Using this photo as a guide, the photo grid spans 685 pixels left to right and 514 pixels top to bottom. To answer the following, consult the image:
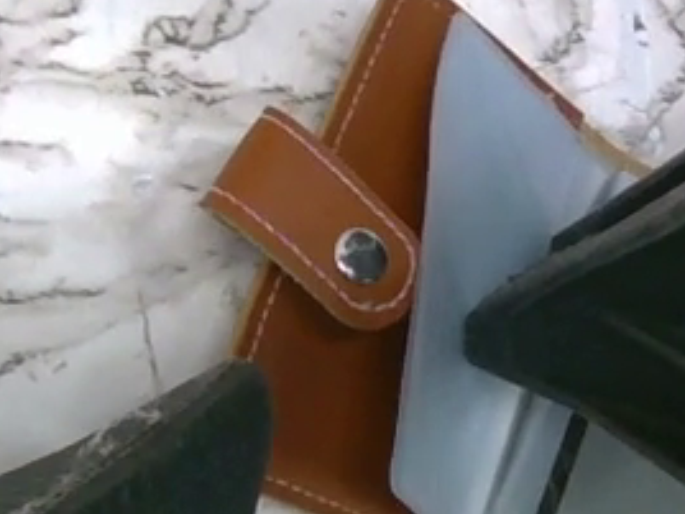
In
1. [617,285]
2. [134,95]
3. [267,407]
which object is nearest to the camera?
[267,407]

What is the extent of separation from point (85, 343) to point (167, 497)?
0.095m

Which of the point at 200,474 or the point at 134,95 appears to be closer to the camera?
the point at 200,474

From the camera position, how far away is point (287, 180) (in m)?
0.206

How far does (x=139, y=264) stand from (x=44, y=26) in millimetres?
44

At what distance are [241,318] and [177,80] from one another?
0.150 feet

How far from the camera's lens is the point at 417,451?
8.93 inches

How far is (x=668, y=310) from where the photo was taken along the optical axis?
0.597 ft

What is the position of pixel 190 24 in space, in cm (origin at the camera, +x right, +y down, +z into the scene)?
(-2.7, -4.4, 21.9)

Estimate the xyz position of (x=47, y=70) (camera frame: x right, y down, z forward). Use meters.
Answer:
(-0.049, -0.032, 0.208)

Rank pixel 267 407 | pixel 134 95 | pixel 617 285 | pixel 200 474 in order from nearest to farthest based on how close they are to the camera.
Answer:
1. pixel 200 474
2. pixel 267 407
3. pixel 617 285
4. pixel 134 95

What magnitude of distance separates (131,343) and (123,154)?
0.111ft

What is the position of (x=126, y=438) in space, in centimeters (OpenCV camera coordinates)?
(-2.0, 1.8, 11.8)

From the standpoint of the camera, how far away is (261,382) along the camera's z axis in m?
0.149

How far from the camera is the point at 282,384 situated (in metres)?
0.218

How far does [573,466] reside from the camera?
23.8cm

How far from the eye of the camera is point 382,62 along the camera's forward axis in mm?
224

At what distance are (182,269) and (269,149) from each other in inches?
1.13

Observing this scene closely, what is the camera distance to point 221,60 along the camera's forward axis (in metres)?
0.221

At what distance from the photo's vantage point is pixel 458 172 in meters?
0.226

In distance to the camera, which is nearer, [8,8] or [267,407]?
[267,407]

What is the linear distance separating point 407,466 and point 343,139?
6.6 centimetres
